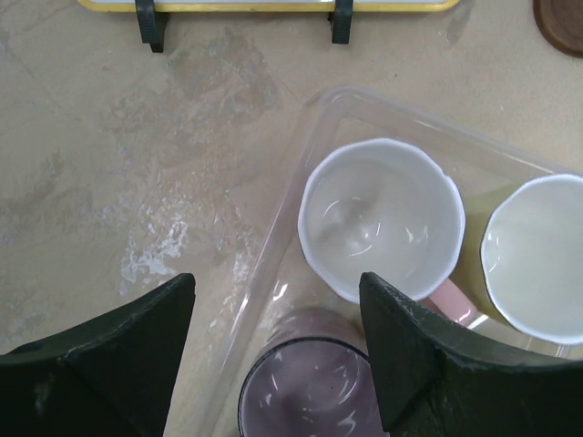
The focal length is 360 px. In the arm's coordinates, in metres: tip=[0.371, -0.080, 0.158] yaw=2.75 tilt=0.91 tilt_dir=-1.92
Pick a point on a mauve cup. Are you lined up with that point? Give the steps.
Mauve cup: pixel (308, 387)
Spot straight below the gripper: (293, 266)
Error right in the image ≈ 0.013 m
Error up in the image ≈ -0.093 m
Image right, in the arm's axes = (cos(yaw), sin(yaw)) = (cos(2.75), sin(2.75)) = (-0.924, 0.382)
Image up, in the arm's axes = (-sin(yaw), cos(yaw)) = (-0.382, -0.924)
Move = error right · image right + error up · image up = 0.013 · (-0.924, 0.382) + (-0.093) · (-0.382, -0.924) = (0.024, 0.091) m
Goal = tip + move = (0.371, -0.080) + (0.024, 0.091) = (0.395, 0.011) m
Length of the move = √(0.024² + 0.091²) = 0.094 m
Lined up (within 0.02 m)? 0.094 ≥ 0.02, so no
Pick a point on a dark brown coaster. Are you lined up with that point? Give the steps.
Dark brown coaster: pixel (559, 17)
Spot straight below the gripper: (293, 266)
Error right in the image ≈ 0.217 m
Error up in the image ≈ 0.199 m
Image right, in the arm's axes = (cos(yaw), sin(yaw)) = (cos(2.75), sin(2.75)) = (-0.924, 0.382)
Image up, in the arm's axes = (-sin(yaw), cos(yaw)) = (-0.382, -0.924)
Move = error right · image right + error up · image up = 0.217 · (-0.924, 0.382) + 0.199 · (-0.382, -0.924) = (-0.277, -0.101) m
Goal = tip + move = (0.371, -0.080) + (-0.277, -0.101) = (0.094, -0.181) m
Length of the move = √((-0.277)² + (-0.101)²) = 0.295 m
Lined up (within 0.02 m)? 0.295 ≥ 0.02, so no
